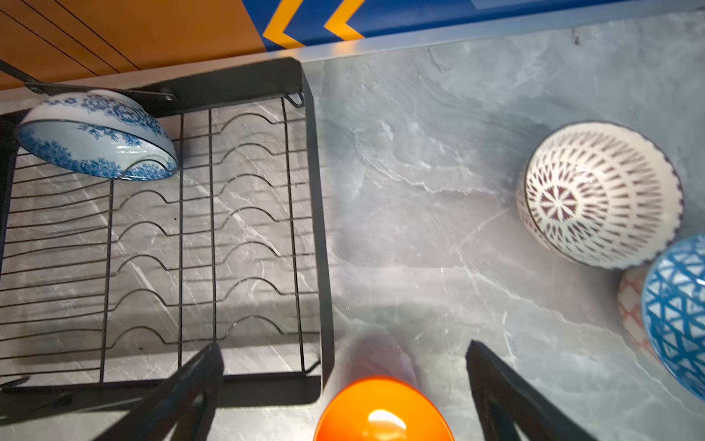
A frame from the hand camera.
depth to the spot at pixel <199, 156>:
29 centimeters
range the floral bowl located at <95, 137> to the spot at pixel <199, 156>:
11 centimeters
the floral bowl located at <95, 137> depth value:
27 centimeters
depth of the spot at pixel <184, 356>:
27 centimeters
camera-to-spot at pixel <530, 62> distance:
28 centimeters
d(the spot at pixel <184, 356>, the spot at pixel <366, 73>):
37 centimeters
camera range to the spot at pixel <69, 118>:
20 centimeters
